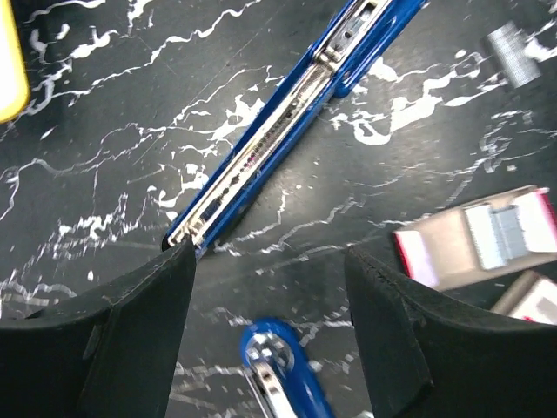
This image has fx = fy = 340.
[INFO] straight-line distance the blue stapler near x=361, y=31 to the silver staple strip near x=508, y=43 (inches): 3
